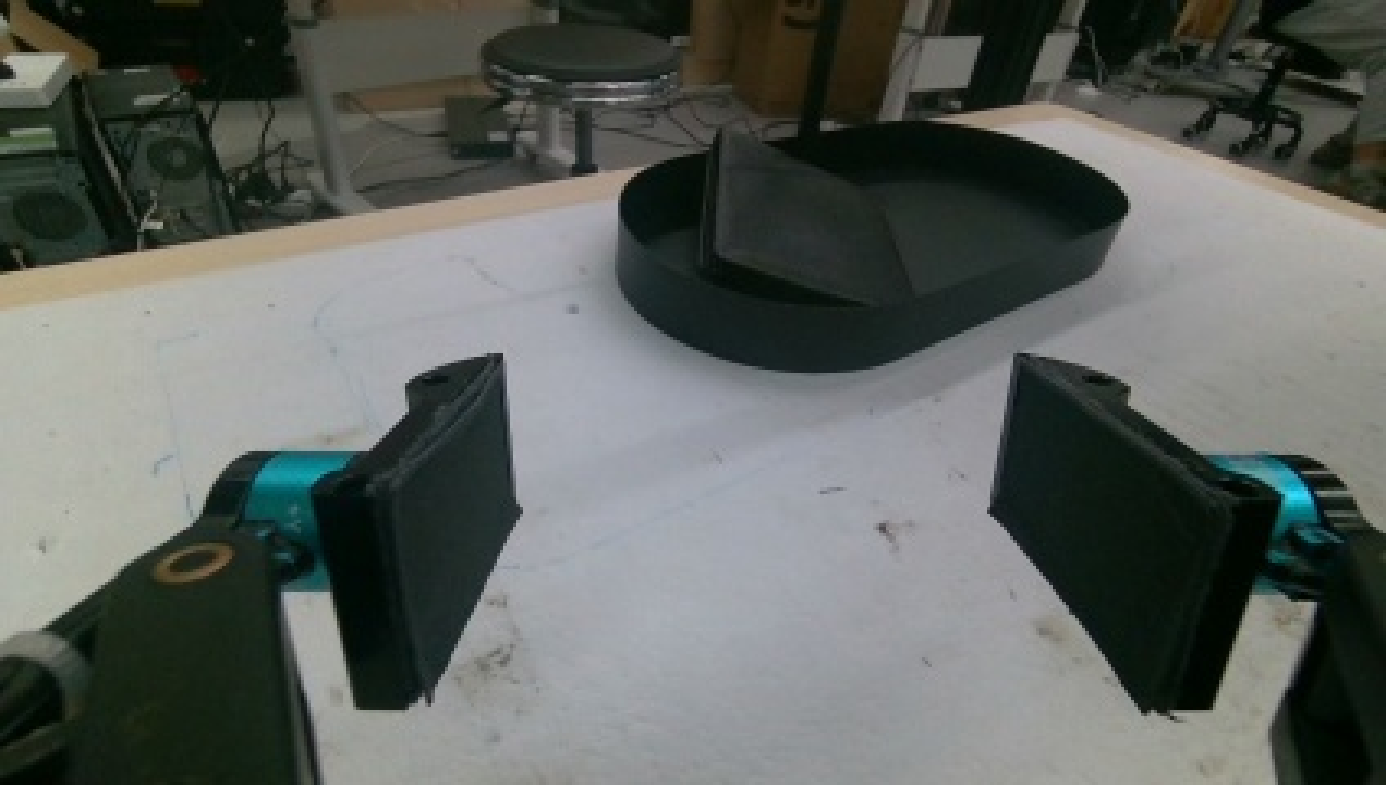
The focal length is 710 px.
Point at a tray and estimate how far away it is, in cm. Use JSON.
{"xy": [769, 328], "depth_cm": 26.6}
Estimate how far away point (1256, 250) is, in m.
0.417
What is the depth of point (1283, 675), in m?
0.190
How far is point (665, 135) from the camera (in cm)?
231.3
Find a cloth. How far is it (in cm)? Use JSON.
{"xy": [802, 230], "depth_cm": 31.8}
